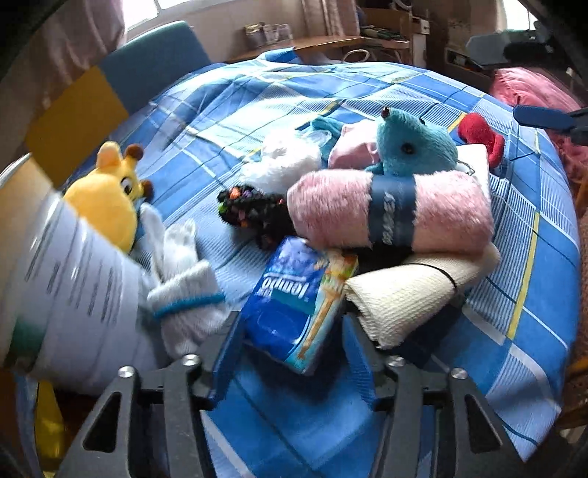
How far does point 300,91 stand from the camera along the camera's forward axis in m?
0.32

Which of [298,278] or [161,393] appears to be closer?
[161,393]

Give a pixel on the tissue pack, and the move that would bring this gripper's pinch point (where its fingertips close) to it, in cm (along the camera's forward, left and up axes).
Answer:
(297,300), offset (-1.4, -0.3, 1.2)

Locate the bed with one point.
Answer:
[533, 279]

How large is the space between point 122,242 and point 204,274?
0.12m

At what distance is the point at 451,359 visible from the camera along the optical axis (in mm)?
103

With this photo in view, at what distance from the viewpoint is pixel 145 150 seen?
0.37 m

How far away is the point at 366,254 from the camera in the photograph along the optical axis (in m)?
0.14

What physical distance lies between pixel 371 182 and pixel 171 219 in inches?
8.17

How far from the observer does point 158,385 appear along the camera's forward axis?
62 mm

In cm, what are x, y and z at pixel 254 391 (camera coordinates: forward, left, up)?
(12.3, 2.3, -8.4)

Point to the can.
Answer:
[70,290]

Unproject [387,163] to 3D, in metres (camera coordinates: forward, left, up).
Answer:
(0.142, -0.068, 0.067)

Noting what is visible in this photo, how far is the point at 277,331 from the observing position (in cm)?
11.2

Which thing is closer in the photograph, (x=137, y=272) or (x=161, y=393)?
(x=161, y=393)

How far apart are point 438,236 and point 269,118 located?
30.0 centimetres

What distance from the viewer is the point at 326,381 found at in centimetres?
11.8

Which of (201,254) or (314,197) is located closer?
(314,197)

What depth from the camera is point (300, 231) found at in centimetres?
13.2

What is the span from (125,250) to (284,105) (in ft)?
1.02
